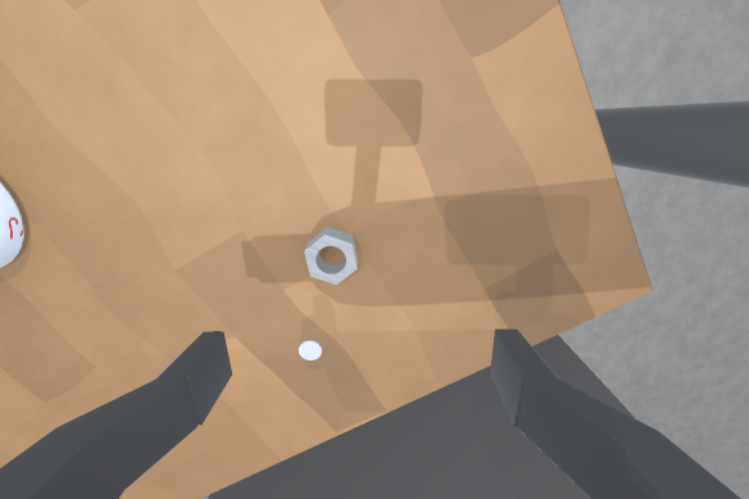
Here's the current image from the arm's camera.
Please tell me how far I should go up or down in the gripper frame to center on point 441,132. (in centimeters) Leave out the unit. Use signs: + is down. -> -8.0
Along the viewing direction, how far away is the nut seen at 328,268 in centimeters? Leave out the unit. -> 23.1
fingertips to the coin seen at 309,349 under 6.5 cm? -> No.
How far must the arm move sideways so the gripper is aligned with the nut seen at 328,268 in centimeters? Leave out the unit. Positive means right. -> -2.7
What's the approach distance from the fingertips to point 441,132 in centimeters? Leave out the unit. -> 11.5
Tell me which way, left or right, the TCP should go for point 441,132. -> right
